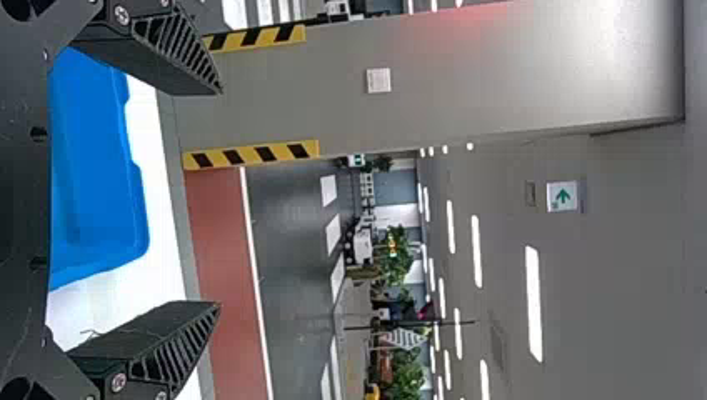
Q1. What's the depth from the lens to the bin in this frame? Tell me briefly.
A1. Around 45 centimetres.

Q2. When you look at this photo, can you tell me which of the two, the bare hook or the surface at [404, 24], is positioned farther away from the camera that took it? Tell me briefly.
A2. I can't spot any bare hook.

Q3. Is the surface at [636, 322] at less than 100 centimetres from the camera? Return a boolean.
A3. False

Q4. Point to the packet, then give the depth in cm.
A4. I can't tell, because I don't see any packet.

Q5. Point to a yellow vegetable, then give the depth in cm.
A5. The camera can't see the yellow vegetable from here.

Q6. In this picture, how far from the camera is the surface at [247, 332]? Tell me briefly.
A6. Roughly 294 centimetres from the viewpoint.

